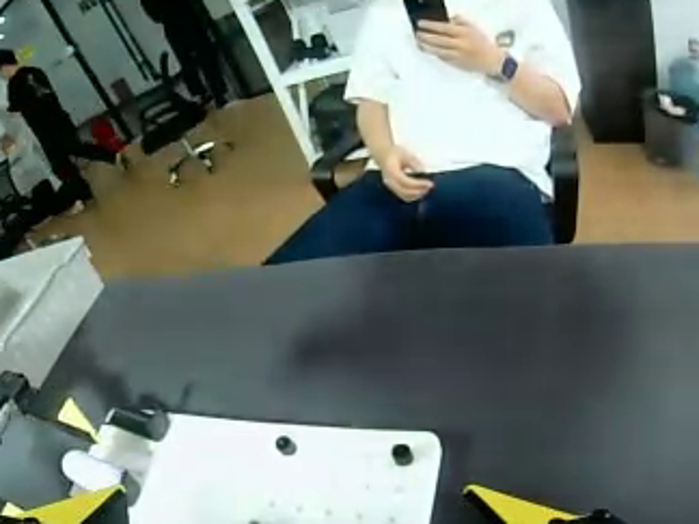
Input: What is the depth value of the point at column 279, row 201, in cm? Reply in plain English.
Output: The point at column 279, row 201 is at a depth of 219.2 centimeters.
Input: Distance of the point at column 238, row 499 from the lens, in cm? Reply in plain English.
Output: The point at column 238, row 499 lies at roughly 26.7 centimeters from the camera.
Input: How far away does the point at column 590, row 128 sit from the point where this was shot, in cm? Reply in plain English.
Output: The point at column 590, row 128 has a depth from the camera of 177.6 centimeters.
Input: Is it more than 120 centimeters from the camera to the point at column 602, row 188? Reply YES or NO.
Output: YES
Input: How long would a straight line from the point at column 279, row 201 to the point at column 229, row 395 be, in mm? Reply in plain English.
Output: The estimated distance from the point at column 229, row 395 to the point at column 279, row 201 is 1902 millimeters.
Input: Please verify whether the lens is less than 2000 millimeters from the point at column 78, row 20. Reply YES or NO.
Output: NO
